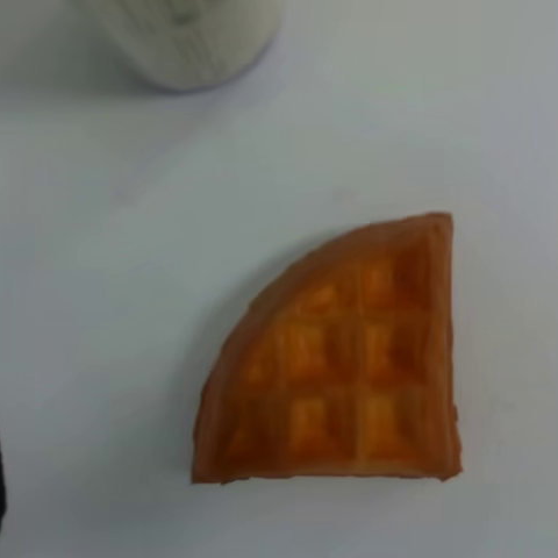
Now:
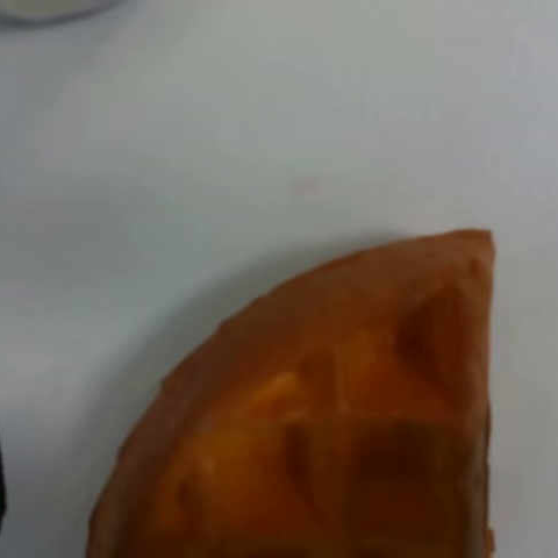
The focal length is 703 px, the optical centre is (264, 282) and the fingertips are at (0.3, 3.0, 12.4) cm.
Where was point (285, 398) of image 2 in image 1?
[327, 304]
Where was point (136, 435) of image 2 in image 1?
[232, 336]
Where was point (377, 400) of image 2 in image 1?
[380, 305]
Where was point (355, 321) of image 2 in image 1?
[368, 256]
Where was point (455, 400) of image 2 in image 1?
[426, 305]
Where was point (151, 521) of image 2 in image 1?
[247, 374]
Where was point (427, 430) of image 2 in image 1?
[410, 324]
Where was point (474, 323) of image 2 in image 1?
[437, 257]
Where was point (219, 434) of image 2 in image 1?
[288, 322]
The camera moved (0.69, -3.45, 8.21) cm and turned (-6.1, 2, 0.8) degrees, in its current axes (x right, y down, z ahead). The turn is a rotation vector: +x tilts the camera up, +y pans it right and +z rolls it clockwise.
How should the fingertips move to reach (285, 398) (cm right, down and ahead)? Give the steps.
Match in image 1: (327, 304)
Lens distortion: small
Without the rotation = (327, 304) rotated by (6.1, -2, -0.8) degrees = (302, 228)
Disparity in y = 228 - 398 = -170 px
Pixels from centre = 228 - 282 = -54 px
Depth = (focal length · move down - pixels from centre · move ahead) / disparity = (703 · (-3.45) - (-54) · 8.21) / (-170) = (-2425.35 - (-443.34)) / (-170) = -1982.01 / (-170) = 11.7 cm
Right of the camera = (x - centre x) · depth / focal length = (285 - 264) · 11.7 / 703 = 0.3 cm
Down from the camera = (y - centre y) · depth / focal length = (398 - 282) · 11.7 / 703 = 1.9 cm
From the fingertips = (right, down, depth) - fingertips = (0.3, 1.9, 11.7) - (0.3, 3.0, 12.4) = (0.0, -1.1, -0.7) cm
Is that point where the fingertips would close? maybe
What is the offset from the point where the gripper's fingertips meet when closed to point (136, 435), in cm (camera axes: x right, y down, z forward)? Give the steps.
Match in image 1: (232, 336)
Lens distortion: small
Without the rotation = (232, 336) rotated by (6.1, -2, -0.8) degrees = (208, 262)
Disparity in y = 262 - 435 = -173 px
Pixels from centre = 262 - 282 = -20 px
Depth = (focal length · move down - pixels from centre · move ahead) / disparity = (703 · (-3.45) - (-20) · 8.21) / (-173) = (-2425.35 - (-164.2)) / (-173) = -2261.15 / (-173) = 13.1 cm
Right of the camera = (x - centre x) · depth / focal length = (136 - 264) · 13.1 / 703 = -2.4 cm
Down from the camera = (y - centre y) · depth / focal length = (435 - 282) · 13.1 / 703 = 2.9 cm
From the fingertips = (right, down, depth) - fingertips = (-2.4, 2.9, 13.1) - (0.3, 3.0, 12.4) = (-2.7, -0.1, 0.7) cm
Is that point where the fingertips would close? maybe
